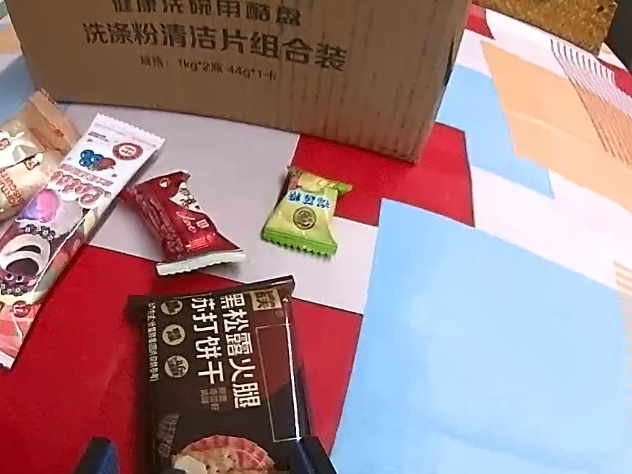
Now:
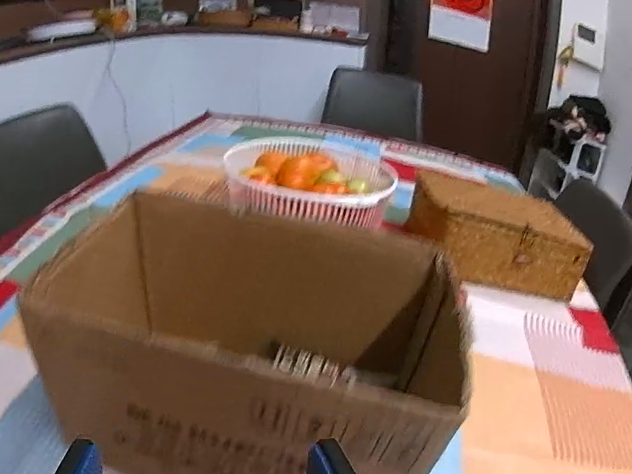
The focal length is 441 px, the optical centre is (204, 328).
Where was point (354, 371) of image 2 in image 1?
hidden
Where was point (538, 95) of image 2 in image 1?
out of view
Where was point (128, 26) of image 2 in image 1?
out of view
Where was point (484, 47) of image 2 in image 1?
out of view
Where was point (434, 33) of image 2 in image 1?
out of view
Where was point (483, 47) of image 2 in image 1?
out of view
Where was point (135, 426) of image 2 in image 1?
out of view
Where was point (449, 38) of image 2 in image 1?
out of view
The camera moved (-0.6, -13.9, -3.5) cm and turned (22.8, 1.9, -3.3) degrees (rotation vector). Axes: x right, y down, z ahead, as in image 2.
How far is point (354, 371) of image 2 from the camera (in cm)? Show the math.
In image 1: hidden, so can't triangulate
Depth by eye ≈ 33.0 cm
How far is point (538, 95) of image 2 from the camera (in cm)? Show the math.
In image 1: out of view, so can't triangulate
Depth by eye ≈ 144.6 cm
